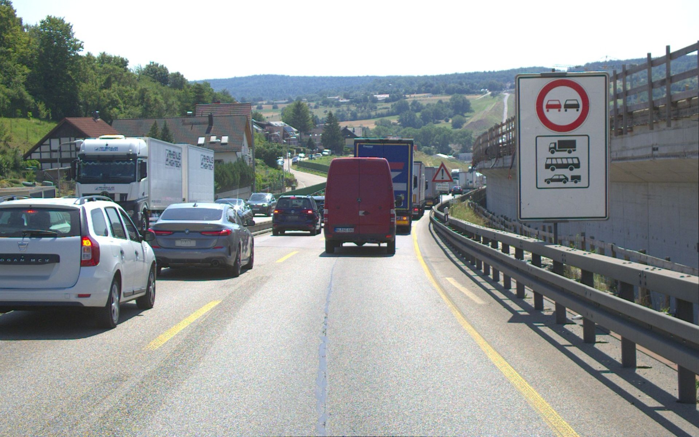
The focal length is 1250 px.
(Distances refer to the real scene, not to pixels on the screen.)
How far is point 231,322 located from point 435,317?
279 centimetres

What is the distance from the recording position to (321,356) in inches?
489

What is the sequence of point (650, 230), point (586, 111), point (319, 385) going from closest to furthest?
point (319, 385) → point (586, 111) → point (650, 230)

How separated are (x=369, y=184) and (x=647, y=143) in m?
7.39

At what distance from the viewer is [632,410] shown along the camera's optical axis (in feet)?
30.5

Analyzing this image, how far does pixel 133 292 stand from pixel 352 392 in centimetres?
565

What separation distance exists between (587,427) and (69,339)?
693cm

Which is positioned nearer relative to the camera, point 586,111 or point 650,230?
point 586,111

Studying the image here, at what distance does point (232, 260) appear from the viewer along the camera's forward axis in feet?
75.7

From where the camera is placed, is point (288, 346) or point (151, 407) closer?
point (151, 407)

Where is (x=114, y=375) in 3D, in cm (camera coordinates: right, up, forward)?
(-203, -140, 1089)

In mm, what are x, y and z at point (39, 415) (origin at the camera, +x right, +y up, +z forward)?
(-2179, -1416, 8826)

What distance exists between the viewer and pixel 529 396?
9.90m

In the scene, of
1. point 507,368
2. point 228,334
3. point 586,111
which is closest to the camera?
point 507,368

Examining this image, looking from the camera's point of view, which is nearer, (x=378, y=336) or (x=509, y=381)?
(x=509, y=381)

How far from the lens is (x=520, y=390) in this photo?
1030cm

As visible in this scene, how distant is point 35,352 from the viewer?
12.5 m

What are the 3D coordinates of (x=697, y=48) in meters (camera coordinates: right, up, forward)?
(6.96, 3.26, 24.80)

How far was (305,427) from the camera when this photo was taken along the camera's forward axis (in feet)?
27.9

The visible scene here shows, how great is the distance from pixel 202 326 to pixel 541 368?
4.99 metres

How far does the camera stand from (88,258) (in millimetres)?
13436

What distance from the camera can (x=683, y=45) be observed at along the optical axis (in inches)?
1024

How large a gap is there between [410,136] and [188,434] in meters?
45.8
